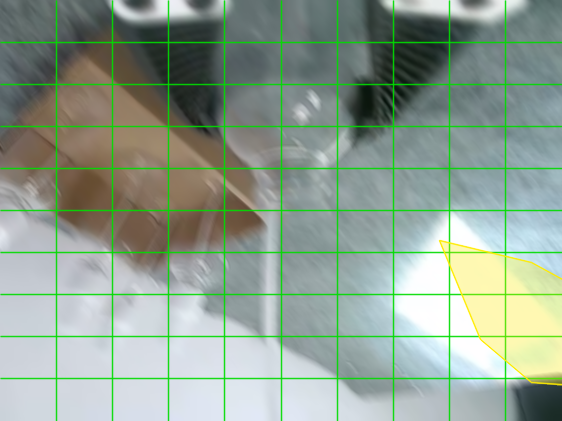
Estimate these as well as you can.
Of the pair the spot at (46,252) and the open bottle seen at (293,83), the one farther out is the spot at (46,252).
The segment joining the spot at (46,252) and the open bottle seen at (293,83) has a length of 0.438 m.
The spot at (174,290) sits 0.265 m from the camera.
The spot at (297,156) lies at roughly 0.111 m from the camera.
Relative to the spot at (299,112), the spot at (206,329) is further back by 0.441 m.
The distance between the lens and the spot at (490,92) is 0.252 m.
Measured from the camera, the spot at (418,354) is 0.571 m away.
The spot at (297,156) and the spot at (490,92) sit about 0.202 m from each other.
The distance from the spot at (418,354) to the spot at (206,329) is 0.304 m.
